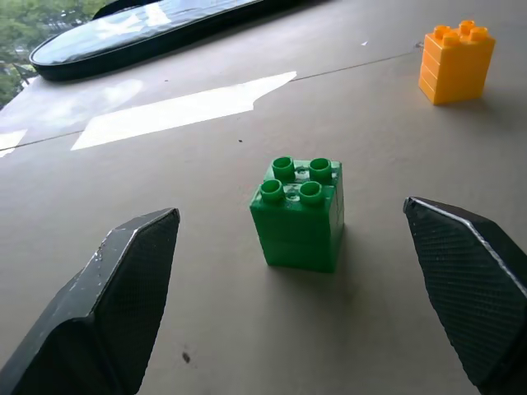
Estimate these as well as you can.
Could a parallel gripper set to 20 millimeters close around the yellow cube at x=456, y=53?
Nope
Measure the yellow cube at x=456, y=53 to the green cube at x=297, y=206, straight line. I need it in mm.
159
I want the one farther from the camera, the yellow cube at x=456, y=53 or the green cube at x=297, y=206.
yellow cube
